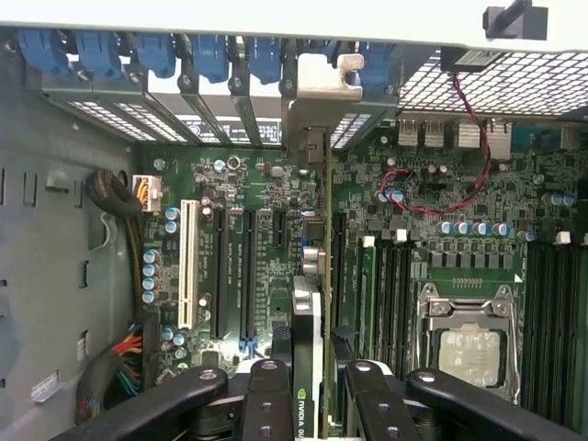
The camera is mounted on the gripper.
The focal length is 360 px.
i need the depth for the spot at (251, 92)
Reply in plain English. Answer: Close to 146 mm.
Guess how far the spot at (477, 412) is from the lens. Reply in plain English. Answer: I'd estimate 87 mm.
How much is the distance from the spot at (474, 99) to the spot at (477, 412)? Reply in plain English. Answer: They're about 166 mm apart.
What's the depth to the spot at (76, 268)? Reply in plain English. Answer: I'd say 186 mm.
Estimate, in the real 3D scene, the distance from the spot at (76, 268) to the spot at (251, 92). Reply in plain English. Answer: Approximately 129 mm.
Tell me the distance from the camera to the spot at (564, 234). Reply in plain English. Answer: That's 243 mm.
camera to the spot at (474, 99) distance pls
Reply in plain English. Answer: Approximately 195 mm.
